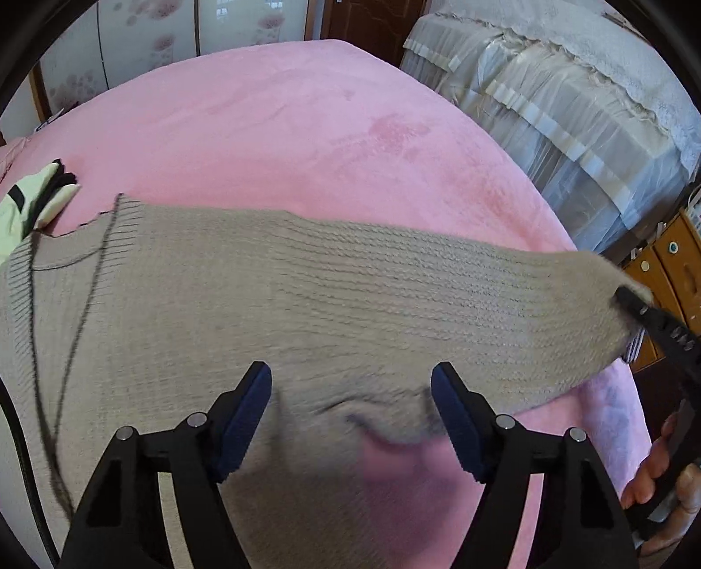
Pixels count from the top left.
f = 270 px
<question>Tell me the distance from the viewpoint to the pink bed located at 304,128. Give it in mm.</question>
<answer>322</answer>
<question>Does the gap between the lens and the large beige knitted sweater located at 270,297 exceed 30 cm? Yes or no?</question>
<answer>no</answer>
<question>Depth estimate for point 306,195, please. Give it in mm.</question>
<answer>246</answer>
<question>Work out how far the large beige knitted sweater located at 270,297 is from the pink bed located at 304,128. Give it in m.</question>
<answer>0.260</answer>
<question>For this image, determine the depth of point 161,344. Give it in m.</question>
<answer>0.150</answer>
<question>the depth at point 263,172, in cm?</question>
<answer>26.0</answer>
